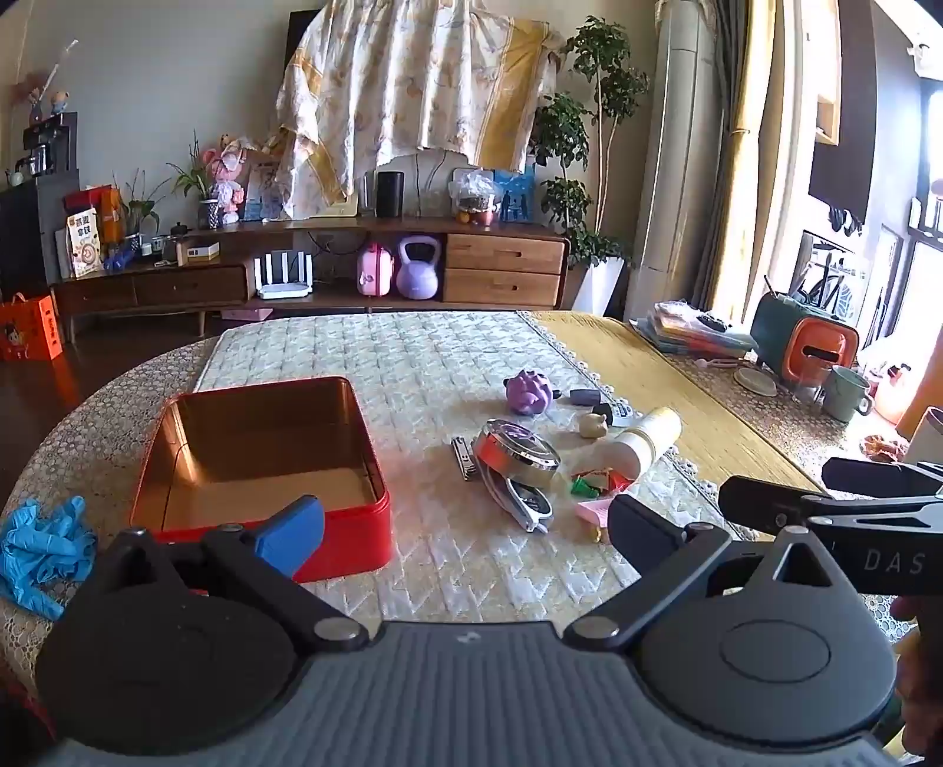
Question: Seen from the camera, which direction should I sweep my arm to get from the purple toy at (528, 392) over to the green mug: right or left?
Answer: Right

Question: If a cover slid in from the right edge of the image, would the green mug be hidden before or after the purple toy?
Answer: Before

